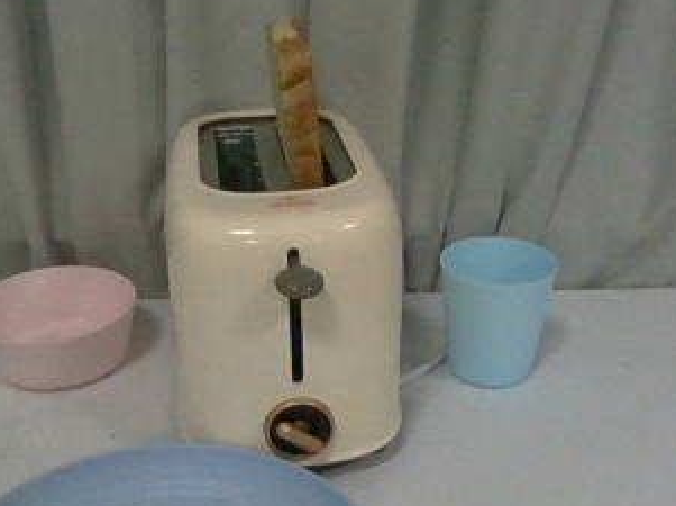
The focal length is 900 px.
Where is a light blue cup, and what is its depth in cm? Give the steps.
Pixel: (483, 345)
Endpoints: (498, 237), (498, 387)
Size in pixels = 387 - 237 = 150 px
Physical size ≈ 10.4 cm
Depth = focal length × physical size / size in pixels = 900 × 10.4 / 150 = 62.4 cm
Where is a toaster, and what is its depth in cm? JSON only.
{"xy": [284, 277], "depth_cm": 44.8}
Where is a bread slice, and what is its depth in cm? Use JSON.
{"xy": [288, 52], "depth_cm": 49.9}
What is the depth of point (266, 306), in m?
0.468
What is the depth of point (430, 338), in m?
0.662
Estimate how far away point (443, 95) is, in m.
0.626
